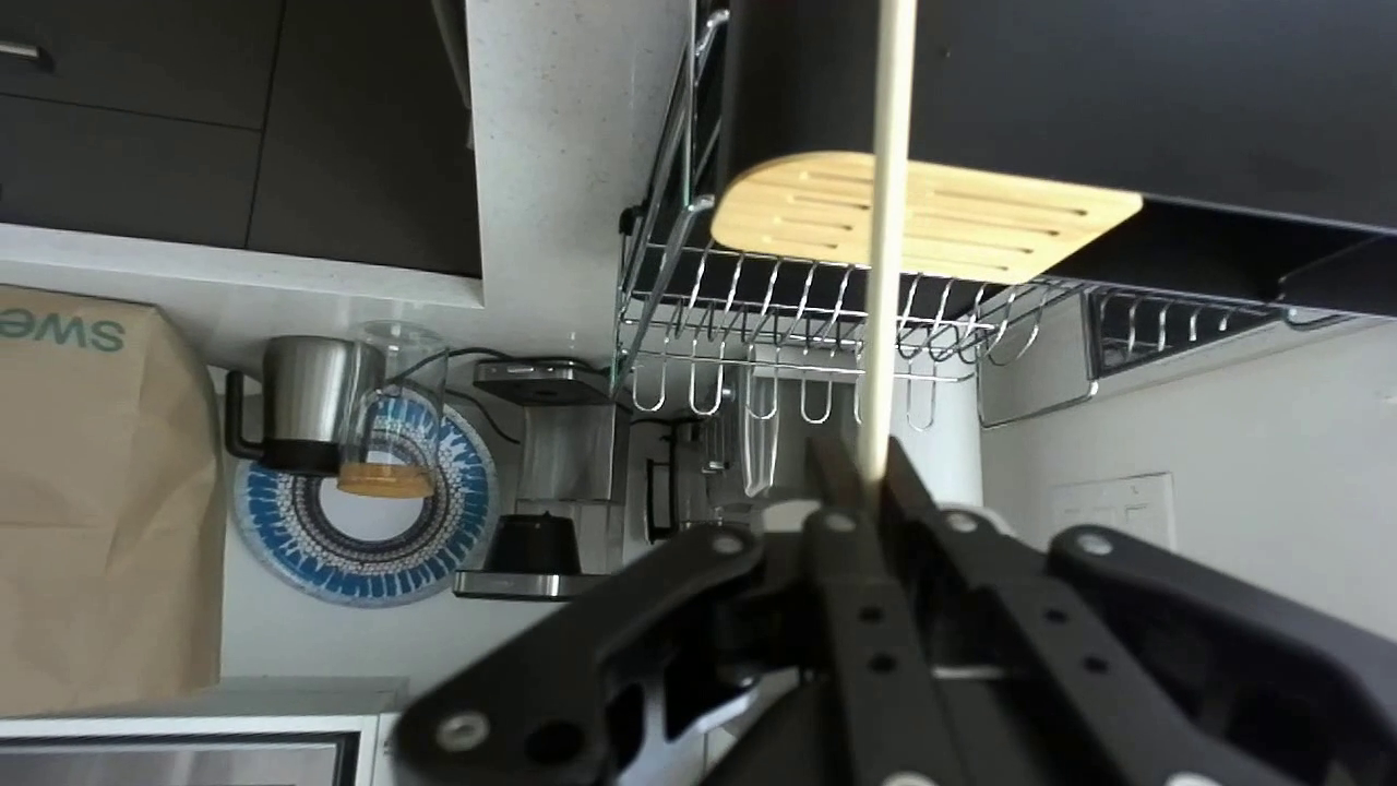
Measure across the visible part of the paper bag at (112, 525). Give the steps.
Physical span ≈ 48.0 cm
Opposite edges: (112, 301), (112, 703)
Span in pixels = 703 − 301 = 402 px
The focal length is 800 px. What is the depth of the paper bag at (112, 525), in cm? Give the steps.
Depth = focal length × physical span ÷ span in pixels = 800 × 48.0 ÷ 402 = 95.5 cm
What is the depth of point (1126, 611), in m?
0.11
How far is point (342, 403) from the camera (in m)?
1.11
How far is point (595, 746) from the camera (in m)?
0.09
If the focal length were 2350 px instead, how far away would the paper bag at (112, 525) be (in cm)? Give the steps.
Depth = focal length × physical span ÷ span in pixels = 2350 × 48.0 ÷ 402 = 280.6 cm
